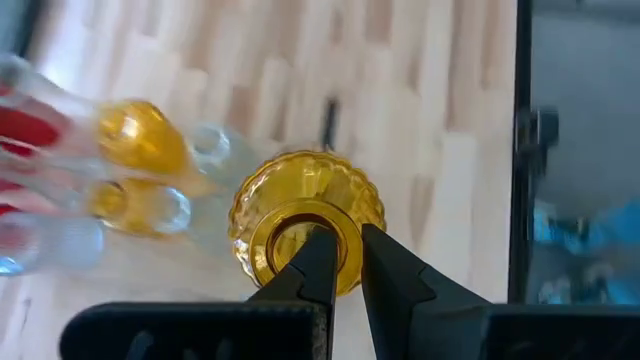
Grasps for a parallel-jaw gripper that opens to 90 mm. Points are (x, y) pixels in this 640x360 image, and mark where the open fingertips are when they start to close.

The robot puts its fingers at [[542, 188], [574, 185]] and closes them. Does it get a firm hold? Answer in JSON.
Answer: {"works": false, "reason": "misses"}

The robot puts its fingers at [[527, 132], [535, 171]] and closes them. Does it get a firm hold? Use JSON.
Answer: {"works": false, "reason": "too_narrow"}

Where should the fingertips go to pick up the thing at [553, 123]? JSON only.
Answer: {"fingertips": [[511, 145], [551, 158]]}

